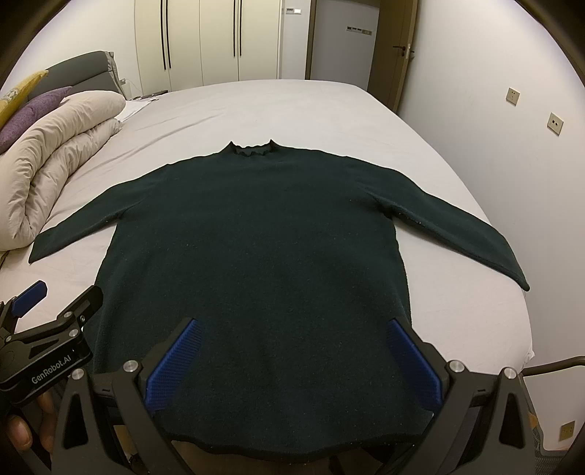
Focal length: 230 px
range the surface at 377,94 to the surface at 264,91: 206 cm
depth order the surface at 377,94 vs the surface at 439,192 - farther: The surface at 377,94
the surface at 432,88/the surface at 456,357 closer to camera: The surface at 456,357
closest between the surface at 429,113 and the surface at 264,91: The surface at 264,91
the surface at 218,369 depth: 19 cm
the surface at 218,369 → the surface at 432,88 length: 227 cm
